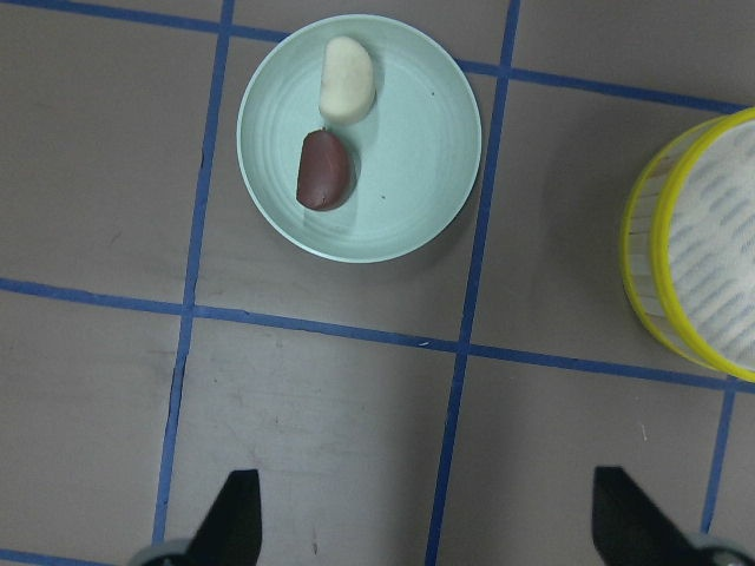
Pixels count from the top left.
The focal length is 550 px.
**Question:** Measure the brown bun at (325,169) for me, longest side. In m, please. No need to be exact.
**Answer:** Somewhere around 0.06 m.

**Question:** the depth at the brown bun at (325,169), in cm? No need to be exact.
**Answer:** The camera is 43 cm from the brown bun at (325,169).

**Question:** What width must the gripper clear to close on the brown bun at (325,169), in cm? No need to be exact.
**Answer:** Something like 4 cm.

